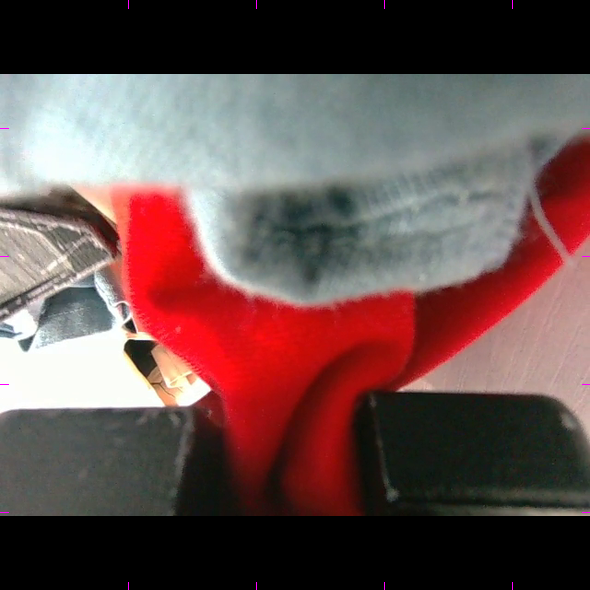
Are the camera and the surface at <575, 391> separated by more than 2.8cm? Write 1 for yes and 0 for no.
1
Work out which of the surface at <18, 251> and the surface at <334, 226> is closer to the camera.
The surface at <334, 226>.
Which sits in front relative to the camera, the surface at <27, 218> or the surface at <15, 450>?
The surface at <15, 450>.
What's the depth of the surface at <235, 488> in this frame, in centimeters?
4.7cm.
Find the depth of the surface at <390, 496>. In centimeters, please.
2.9cm.
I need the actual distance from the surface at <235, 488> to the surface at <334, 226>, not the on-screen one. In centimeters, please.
4.5cm.
